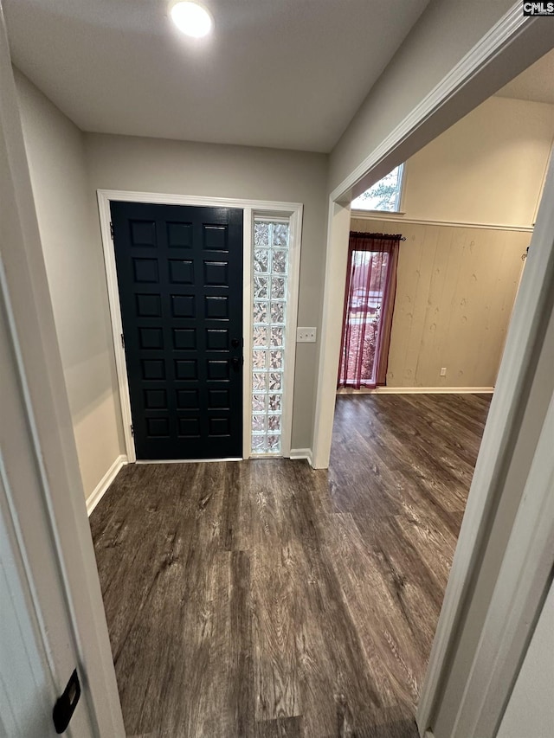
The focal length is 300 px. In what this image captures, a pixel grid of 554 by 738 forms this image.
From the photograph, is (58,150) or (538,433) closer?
(538,433)

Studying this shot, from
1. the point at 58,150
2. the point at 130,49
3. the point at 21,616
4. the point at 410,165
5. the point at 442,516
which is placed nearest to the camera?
the point at 21,616

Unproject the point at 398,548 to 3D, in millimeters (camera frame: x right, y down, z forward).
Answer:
(762, 1128, 1866)

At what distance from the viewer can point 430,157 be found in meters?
3.95

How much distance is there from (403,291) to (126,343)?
3.74 metres

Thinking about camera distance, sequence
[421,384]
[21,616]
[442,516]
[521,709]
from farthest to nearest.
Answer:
[421,384]
[442,516]
[521,709]
[21,616]

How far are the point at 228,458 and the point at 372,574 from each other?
1.50 meters

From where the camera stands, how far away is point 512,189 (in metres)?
4.13

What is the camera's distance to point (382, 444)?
315cm

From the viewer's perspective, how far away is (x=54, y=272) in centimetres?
175

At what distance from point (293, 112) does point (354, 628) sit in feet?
9.06

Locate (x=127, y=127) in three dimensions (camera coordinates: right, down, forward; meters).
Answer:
(-0.98, -1.59, 1.96)

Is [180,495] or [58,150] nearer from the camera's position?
[58,150]

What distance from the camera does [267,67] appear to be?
4.61 ft

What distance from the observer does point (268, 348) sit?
2621 mm

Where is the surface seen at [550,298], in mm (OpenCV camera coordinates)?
(604, -157, 659)

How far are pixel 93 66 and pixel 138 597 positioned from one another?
8.61 ft

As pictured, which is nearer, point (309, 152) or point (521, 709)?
point (521, 709)

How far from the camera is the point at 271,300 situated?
2527 mm

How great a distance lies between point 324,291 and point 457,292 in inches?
124

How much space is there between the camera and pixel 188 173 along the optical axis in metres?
2.16

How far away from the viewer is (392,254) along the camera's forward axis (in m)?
4.12

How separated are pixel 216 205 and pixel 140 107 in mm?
671
